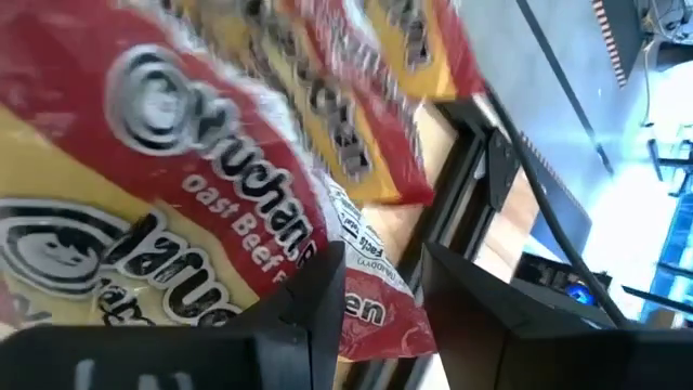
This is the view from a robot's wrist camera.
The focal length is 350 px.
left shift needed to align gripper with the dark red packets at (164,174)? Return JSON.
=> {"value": true}
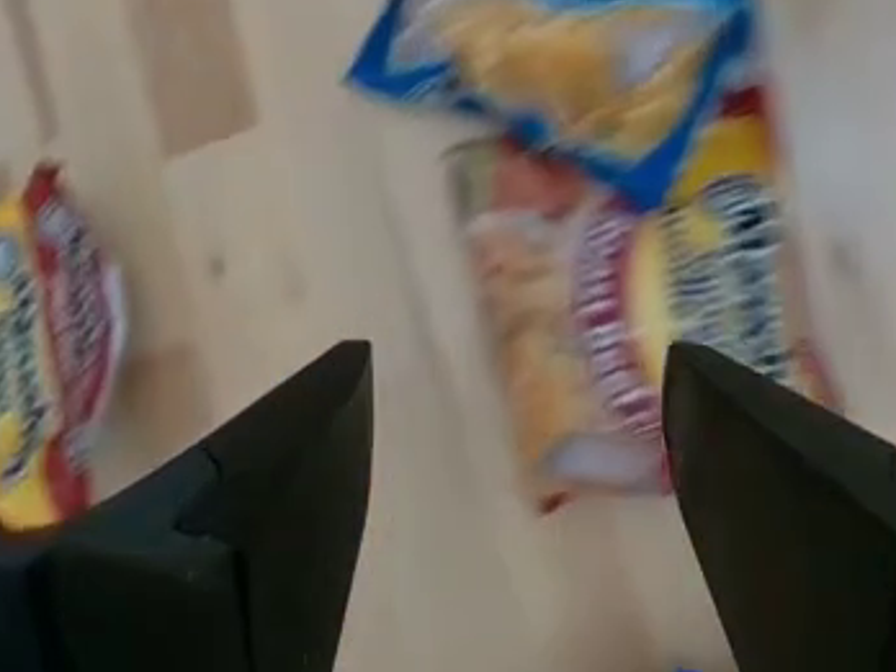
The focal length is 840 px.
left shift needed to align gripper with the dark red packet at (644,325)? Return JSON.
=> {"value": false}
